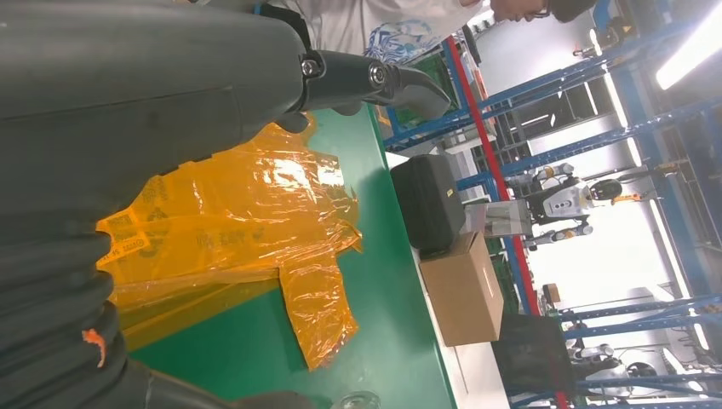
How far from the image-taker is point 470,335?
813mm

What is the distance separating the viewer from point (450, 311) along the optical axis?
2.699ft

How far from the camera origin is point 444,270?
32.28 inches
